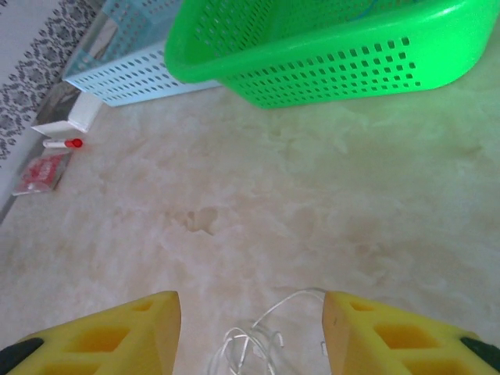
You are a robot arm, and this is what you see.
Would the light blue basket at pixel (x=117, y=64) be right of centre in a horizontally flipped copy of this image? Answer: Yes.
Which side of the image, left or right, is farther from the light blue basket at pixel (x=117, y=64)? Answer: Right.
